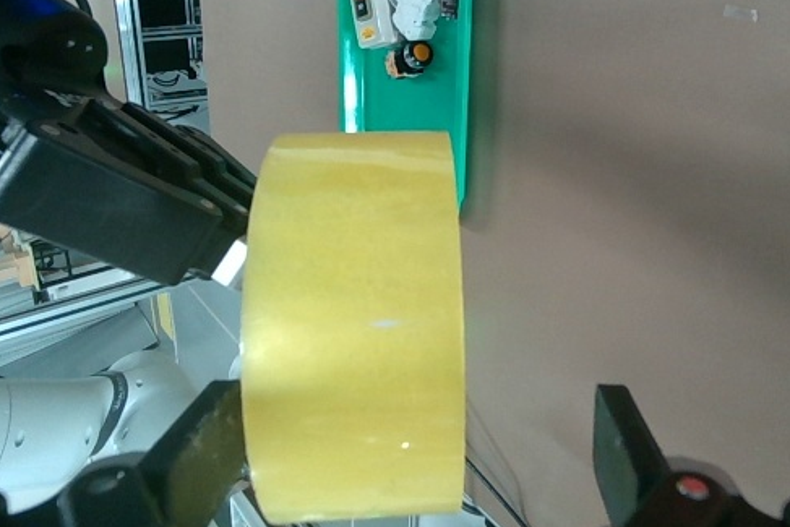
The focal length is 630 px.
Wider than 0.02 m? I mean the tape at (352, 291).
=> Yes
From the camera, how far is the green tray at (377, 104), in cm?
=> 88.4 cm
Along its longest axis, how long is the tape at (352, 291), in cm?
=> 9.9 cm
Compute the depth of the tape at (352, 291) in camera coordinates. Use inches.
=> 5.8 in
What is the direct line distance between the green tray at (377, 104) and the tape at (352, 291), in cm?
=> 75.3 cm
